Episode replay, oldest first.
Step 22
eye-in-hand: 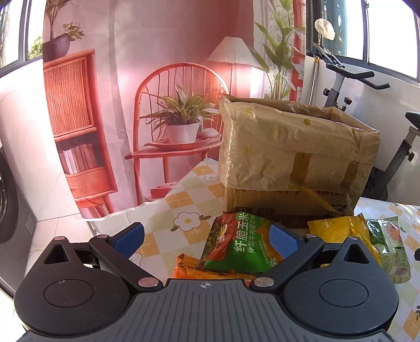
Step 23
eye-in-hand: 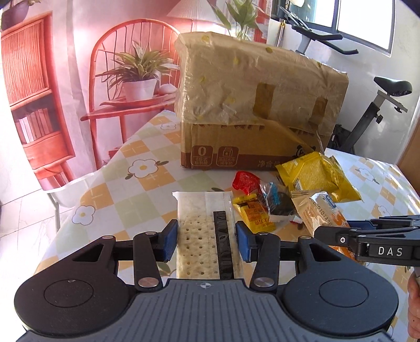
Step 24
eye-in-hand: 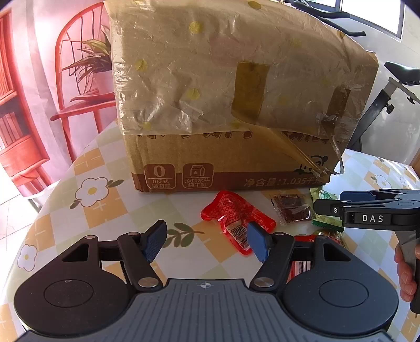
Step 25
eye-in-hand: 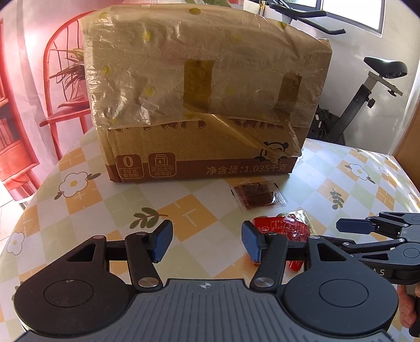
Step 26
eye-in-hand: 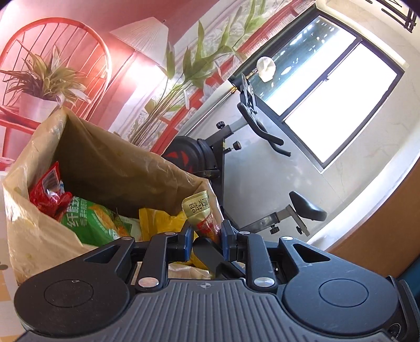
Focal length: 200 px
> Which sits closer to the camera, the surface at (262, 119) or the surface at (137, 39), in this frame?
surface at (137, 39)
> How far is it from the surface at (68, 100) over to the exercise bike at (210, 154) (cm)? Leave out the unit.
84.2
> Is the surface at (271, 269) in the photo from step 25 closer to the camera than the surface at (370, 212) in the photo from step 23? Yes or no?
Yes
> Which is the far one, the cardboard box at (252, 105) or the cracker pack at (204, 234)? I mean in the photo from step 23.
cardboard box
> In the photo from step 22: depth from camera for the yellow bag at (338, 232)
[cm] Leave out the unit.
24.6
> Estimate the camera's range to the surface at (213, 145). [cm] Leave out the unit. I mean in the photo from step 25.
23.9
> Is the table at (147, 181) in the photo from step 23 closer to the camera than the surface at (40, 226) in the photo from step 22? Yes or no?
Yes
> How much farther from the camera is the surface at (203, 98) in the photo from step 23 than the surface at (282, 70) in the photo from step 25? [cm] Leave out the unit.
7.8
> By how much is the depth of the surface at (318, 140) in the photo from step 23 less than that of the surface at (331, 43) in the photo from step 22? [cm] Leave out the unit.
78.3
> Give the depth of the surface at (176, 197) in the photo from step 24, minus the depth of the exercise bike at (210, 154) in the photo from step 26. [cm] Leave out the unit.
-92.8
